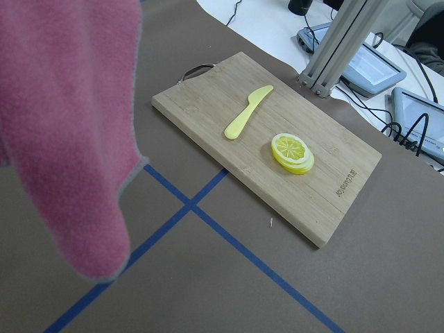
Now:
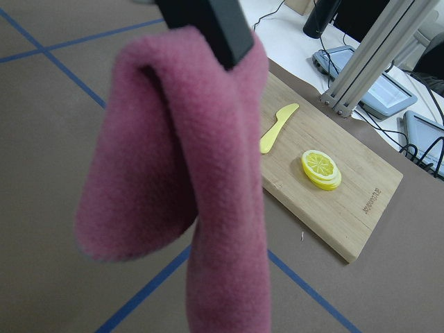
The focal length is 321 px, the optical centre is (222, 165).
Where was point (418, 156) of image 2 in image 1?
[403, 133]
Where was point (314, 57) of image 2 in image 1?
[298, 35]
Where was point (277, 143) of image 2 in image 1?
[247, 127]
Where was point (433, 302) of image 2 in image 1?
[407, 284]
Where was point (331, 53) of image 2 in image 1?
[316, 30]
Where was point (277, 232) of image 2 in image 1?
[244, 220]
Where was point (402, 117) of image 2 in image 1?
[390, 94]
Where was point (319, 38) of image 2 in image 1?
[304, 15]
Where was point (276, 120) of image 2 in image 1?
[248, 103]
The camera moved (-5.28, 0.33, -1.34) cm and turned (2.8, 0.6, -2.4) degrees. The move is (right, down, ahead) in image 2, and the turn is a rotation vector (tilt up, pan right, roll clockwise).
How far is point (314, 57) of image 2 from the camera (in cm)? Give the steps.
Match in image 1: (298, 35)
Lens distortion: small
Without the rotation = (298, 35) rotated by (-2.8, -0.6, 2.4) degrees = (298, 56)
Disparity in x = 298 - 314 = -16 px
Pixels from centre = 298 - 222 = 76 px
Depth = (focal length * move right - pixels from centre * move ahead) / disparity = (321 * (-5.28) - 76 * (-1.34)) / (-16) = (-1694.88 - (-101.84)) / (-16) = -1593.04 / (-16) = 99.6 cm
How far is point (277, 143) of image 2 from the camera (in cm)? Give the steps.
Match in image 1: (247, 127)
Lens distortion: small
Without the rotation = (247, 127) rotated by (-2.8, -0.6, 2.4) degrees = (245, 144)
Disparity in x = 245 - 277 = -32 px
Pixels from centre = 245 - 222 = 23 px
Depth = (focal length * move right - pixels from centre * move ahead) / disparity = (321 * (-5.28) - 23 * (-1.34)) / (-32) = (-1694.88 - (-30.82)) / (-32) = -1664.06 / (-32) = 52.0 cm
